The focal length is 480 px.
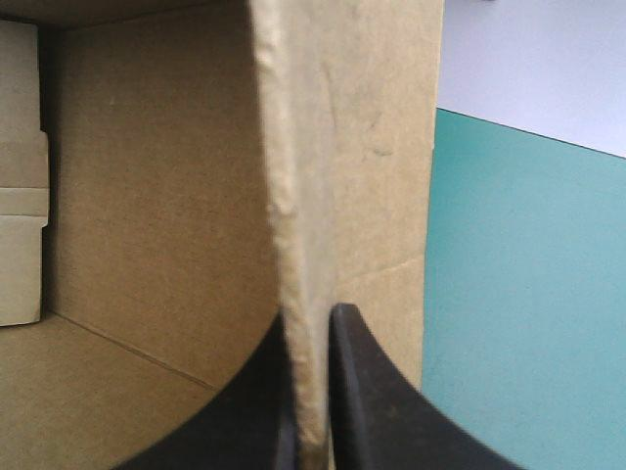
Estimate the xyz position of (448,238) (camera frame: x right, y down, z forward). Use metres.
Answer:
(0.145, 0.028, 0.513)

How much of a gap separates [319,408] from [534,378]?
1.305ft

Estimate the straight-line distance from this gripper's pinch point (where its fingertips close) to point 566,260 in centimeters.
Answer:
43.2

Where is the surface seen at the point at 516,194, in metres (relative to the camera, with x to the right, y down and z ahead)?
(0.222, -0.019, 0.526)

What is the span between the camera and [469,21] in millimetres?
686

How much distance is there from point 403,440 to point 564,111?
1.984 feet

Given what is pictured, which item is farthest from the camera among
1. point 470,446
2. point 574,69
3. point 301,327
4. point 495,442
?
point 574,69

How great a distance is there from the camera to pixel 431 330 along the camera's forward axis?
46.5cm

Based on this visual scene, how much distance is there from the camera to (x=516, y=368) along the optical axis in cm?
43.2

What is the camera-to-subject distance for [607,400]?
15.95 inches

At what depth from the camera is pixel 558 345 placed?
0.436 metres

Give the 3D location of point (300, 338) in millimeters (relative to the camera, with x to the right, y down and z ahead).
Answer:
(-2, 24, 91)

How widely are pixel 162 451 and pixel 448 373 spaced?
42.3 cm

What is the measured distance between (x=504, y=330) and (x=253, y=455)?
1.443ft

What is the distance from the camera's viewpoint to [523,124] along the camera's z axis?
0.580 metres

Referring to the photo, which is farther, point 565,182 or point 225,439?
point 565,182

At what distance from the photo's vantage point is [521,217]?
20.05 inches

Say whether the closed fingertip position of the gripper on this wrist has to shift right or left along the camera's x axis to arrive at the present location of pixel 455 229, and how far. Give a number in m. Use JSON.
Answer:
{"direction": "right", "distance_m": 0.152}

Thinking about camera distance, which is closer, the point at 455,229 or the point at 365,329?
the point at 365,329

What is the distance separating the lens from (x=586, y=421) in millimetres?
400

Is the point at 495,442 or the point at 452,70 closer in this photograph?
the point at 495,442

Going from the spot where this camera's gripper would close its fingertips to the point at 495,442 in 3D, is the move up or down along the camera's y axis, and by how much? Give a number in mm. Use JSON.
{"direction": "down", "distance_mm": 159}

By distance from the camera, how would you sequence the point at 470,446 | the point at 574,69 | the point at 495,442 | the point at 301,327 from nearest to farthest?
the point at 470,446 < the point at 301,327 < the point at 495,442 < the point at 574,69

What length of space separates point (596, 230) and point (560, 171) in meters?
0.078

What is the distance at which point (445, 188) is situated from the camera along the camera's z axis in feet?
1.796

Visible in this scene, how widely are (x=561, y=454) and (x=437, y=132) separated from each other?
0.358m

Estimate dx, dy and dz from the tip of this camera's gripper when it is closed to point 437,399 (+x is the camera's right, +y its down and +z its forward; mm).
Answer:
(110, 134, 310)
